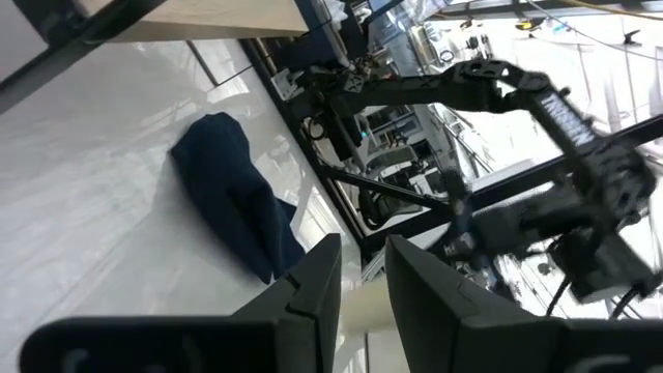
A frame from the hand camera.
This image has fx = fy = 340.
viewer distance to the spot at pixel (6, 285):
15.3 cm
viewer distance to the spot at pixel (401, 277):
9.2 cm
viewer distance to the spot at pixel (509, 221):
39.0 cm
